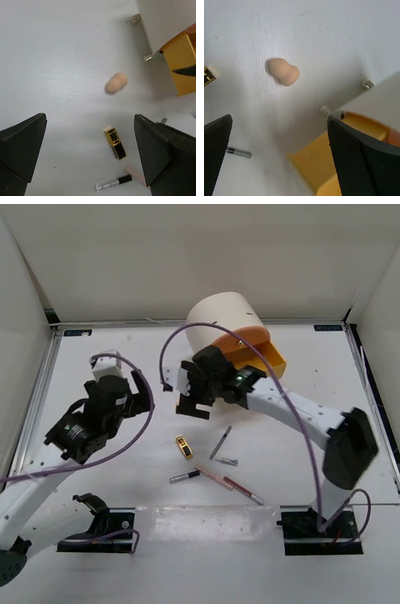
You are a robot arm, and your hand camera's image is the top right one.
[INFO] the peach sponge @ (283, 72) offset from the jaw tips along pointing direction: 13.8 centimeters
[INFO] the drawer @ (330, 163) distance from fingertips: 9.0 centimeters
[INFO] the peach sponge @ (283, 72) lateral displacement relative to the gripper: right 0.2 centimeters
